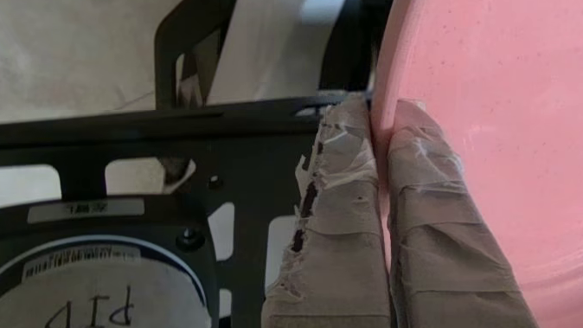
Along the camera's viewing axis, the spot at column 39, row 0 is 65 centimeters out.
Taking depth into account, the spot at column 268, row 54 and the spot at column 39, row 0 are 33 centimeters apart.
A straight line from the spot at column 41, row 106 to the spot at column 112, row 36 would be 13 centimeters long.
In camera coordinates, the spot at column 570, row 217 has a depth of 20 centimeters.
